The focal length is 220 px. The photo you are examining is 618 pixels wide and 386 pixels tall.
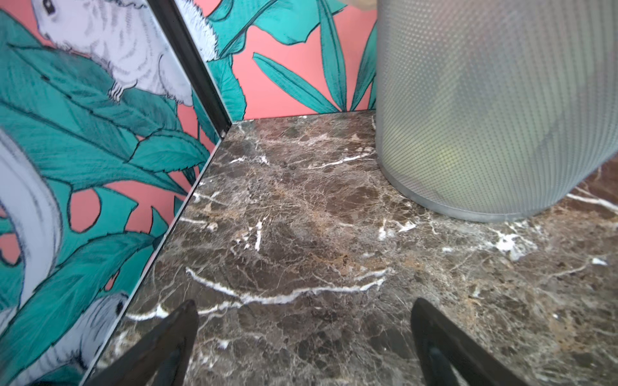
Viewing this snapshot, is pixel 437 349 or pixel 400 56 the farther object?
pixel 400 56

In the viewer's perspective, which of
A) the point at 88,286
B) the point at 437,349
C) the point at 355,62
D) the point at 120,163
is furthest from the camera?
the point at 355,62

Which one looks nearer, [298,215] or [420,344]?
[420,344]

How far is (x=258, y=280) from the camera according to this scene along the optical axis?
23.8 cm

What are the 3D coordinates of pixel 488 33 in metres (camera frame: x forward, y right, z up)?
(0.123, 0.106, 0.081)

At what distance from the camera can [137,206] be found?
0.316m

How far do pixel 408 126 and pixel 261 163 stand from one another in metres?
0.230

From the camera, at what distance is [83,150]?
0.827 feet

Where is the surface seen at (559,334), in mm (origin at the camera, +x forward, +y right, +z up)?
(168, 199, -107)

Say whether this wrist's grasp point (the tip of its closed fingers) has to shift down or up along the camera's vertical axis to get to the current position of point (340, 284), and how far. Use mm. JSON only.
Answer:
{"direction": "down", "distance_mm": 43}

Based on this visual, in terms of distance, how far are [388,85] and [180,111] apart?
1.197ft

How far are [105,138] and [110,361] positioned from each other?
234mm

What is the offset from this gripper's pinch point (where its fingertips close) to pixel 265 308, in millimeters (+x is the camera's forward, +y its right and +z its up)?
(125, -37, -65)

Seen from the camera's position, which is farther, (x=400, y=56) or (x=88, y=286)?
(x=88, y=286)

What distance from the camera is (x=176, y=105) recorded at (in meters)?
0.391

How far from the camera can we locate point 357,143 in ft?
1.145

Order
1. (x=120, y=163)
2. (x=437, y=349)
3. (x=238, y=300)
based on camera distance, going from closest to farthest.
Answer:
1. (x=437, y=349)
2. (x=238, y=300)
3. (x=120, y=163)

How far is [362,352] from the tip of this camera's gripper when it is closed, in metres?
0.130

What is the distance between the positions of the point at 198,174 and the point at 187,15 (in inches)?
10.29

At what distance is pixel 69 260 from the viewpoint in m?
0.238

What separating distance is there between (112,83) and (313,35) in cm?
30.1

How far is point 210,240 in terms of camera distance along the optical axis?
283 mm

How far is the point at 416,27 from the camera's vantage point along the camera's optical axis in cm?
14.9

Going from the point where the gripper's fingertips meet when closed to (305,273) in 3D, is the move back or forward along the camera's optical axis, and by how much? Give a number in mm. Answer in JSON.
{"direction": "forward", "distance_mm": 140}

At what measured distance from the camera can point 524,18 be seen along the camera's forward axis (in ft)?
0.363

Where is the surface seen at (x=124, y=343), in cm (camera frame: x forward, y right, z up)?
(22.1, -18.2, -15.0)

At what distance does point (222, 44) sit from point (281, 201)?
0.991ft
